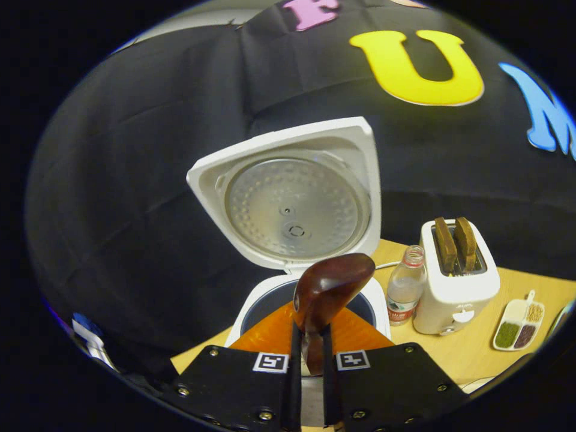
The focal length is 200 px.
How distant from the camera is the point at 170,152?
20.81 inches

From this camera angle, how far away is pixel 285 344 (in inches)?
3.04

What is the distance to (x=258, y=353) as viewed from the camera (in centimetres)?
6.4

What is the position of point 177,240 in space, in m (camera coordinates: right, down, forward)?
(-0.402, 0.095, 0.610)

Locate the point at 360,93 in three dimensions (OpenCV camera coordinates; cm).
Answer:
(17.8, -37.2, 38.3)

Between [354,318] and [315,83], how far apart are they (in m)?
0.635

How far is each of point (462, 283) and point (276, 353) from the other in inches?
10.40

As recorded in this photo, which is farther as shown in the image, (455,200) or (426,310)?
(455,200)

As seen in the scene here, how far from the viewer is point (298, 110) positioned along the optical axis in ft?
1.766

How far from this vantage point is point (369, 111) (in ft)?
1.306

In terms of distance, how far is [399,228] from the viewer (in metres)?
0.517

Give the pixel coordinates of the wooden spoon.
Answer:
(327,294)

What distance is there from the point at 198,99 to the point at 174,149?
224 millimetres

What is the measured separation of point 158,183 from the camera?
21.02 inches

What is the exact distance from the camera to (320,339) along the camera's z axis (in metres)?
0.089

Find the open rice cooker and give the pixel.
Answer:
(290, 204)

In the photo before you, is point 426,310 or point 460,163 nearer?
point 426,310

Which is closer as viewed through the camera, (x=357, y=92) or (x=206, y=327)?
(x=357, y=92)

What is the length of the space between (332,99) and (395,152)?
0.820 feet
